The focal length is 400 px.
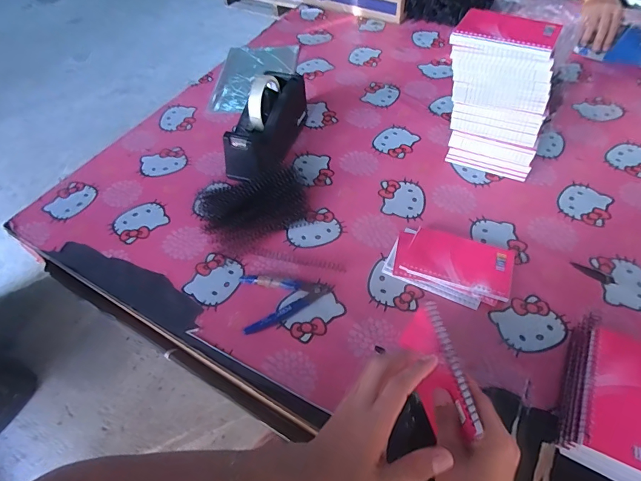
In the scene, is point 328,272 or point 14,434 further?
point 14,434

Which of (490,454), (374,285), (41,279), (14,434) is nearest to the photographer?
(490,454)

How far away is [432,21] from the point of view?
1016 millimetres

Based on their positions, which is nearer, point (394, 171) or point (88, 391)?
point (394, 171)

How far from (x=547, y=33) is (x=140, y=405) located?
4.578 feet

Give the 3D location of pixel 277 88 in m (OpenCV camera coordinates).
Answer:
(-0.075, -0.267, 0.699)

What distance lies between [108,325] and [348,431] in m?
1.446

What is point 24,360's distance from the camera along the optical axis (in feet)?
4.863

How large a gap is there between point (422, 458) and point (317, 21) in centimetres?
109.7

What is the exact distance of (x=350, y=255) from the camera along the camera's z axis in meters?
0.583

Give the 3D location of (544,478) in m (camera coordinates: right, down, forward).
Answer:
(0.226, 0.241, 0.404)

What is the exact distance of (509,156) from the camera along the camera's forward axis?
653 mm

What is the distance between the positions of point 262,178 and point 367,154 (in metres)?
0.207

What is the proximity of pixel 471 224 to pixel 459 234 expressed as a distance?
0.093ft

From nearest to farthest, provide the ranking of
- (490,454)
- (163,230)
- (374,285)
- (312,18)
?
(490,454), (374,285), (163,230), (312,18)

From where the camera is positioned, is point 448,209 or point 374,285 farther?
point 448,209

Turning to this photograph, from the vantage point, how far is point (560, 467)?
0.410 metres

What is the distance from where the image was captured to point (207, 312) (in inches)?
21.02

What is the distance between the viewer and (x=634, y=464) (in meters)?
0.361

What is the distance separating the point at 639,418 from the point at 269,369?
1.241 ft

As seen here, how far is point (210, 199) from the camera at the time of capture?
0.633 metres

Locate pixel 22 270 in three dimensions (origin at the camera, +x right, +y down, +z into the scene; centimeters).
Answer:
(-129.8, 13.1, 173.9)

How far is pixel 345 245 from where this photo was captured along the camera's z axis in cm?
59.7
